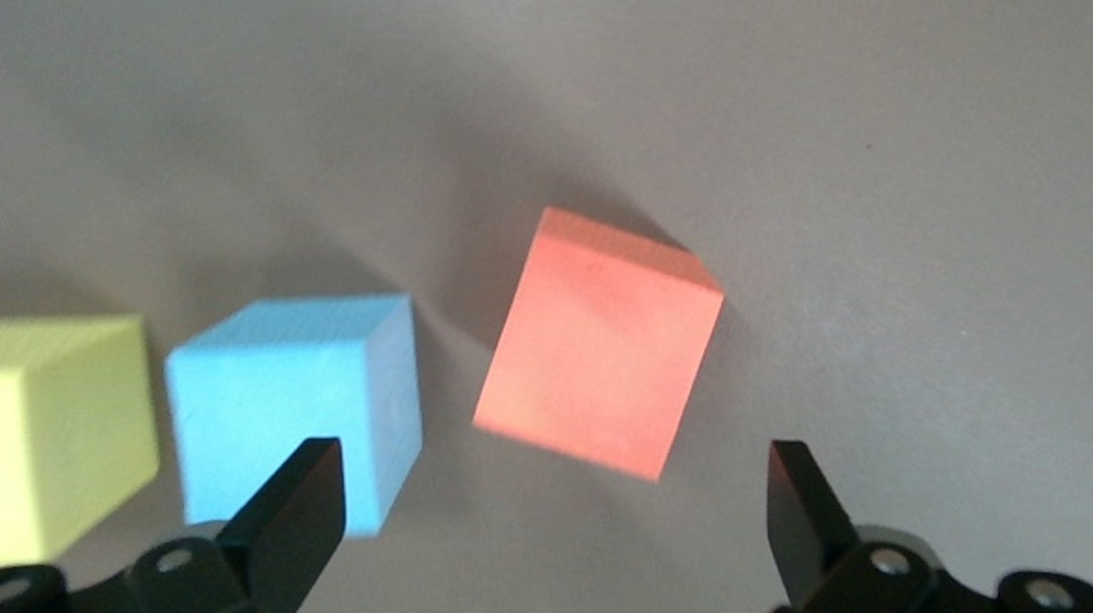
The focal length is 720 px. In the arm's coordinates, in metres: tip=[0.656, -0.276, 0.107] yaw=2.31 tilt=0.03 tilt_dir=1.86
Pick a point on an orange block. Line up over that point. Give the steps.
Orange block: pixel (599, 342)
Spot straight below the gripper: (562, 397)
Error right in the image ≈ 0.012 m
Error up in the image ≈ 0.016 m
Image right, in the arm's axes = (cos(yaw), sin(yaw)) = (cos(2.31), sin(2.31)) = (-0.674, 0.739)
Image up, in the arm's axes = (-sin(yaw), cos(yaw)) = (-0.739, -0.674)
Move = error right × image right + error up × image up = 0.012 × (-0.674, 0.739) + 0.016 × (-0.739, -0.674) = (-0.020, -0.002) m
Goal = tip + move = (0.656, -0.276) + (-0.020, -0.002) = (0.636, -0.278) m
Distance to move = √((-0.020)² + (-0.002)²) = 0.02010 m
Lined up already (within 0.02 m)? 0.02010 ≥ 0.02, so no
